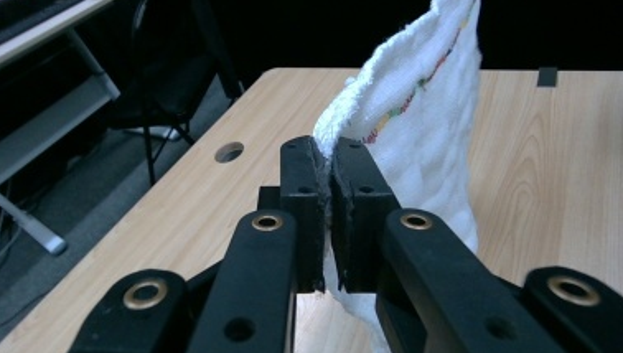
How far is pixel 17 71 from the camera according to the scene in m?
1.654

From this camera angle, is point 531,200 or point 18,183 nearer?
point 531,200

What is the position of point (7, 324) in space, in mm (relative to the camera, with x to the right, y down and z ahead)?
(-1137, 552, 1273)

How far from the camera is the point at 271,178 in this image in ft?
1.595

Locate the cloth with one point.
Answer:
[421,109]

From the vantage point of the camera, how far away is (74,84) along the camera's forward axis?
6.175 feet

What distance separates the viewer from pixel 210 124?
6.236ft

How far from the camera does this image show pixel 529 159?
15.79 inches

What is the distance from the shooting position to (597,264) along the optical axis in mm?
304

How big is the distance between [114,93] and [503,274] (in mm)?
2074

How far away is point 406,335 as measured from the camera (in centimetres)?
7.0

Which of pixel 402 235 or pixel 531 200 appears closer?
pixel 402 235

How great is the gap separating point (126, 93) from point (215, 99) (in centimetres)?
71.1

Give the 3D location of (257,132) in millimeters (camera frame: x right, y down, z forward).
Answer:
(-88, -71, 579)

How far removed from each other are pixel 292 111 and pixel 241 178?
16.2cm

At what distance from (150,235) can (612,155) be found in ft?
1.767

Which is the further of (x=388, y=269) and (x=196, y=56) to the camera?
(x=196, y=56)

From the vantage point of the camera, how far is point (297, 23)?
42.63 inches
